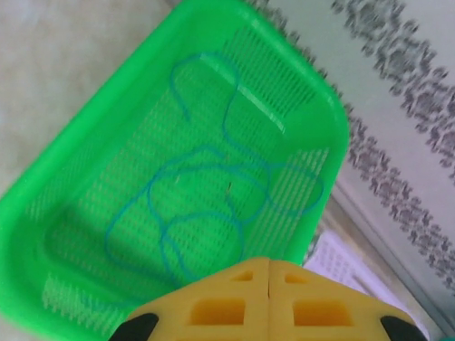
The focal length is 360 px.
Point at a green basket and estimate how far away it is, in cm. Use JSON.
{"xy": [215, 113], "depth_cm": 47.3}
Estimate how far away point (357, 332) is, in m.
0.060
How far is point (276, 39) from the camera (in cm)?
43.6
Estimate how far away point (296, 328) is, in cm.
6.1
